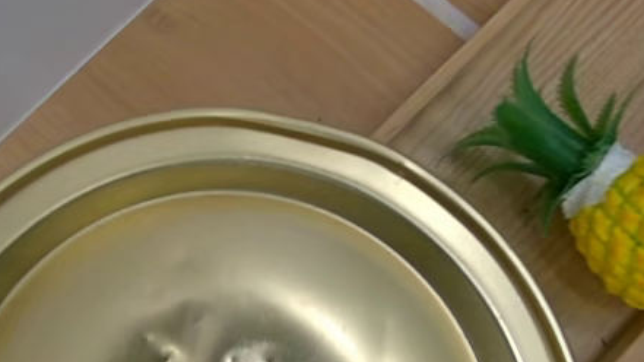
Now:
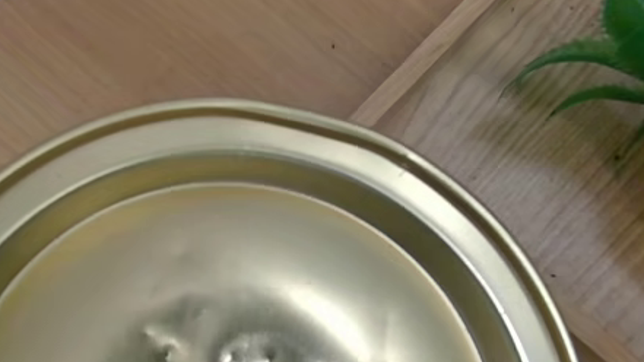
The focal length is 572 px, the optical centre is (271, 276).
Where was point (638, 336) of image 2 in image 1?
hidden
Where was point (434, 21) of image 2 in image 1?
[396, 102]
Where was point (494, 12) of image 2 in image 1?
[439, 99]
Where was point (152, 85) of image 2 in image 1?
hidden
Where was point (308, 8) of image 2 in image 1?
[302, 90]
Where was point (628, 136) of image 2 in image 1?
[535, 194]
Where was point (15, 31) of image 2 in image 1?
[82, 102]
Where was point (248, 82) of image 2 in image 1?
hidden
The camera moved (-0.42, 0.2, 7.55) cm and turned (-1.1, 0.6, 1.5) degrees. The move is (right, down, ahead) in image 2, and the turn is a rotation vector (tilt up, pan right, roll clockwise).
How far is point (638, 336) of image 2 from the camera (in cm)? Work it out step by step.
Same point in image 1: hidden, so can't triangulate
Depth ~ 19.8 cm
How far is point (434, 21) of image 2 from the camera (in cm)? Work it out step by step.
Same point in image 1: (396, 102)
Lens distortion: small
Corrected for the turn = (396, 102) rotated by (1.1, -0.6, -1.5) degrees = (386, 87)
Parallax in y = 87 - 21 = 66 px
Pixels from centre = 87 - 276 = -189 px
Depth = (focal length * move down - pixels from centre * move ahead) / parallax = (572 * 0.2 - (-189) * 7.55) / 66 = (114.4 - (-1426.95)) / 66 = 1541.35 / 66 = 23.4 cm
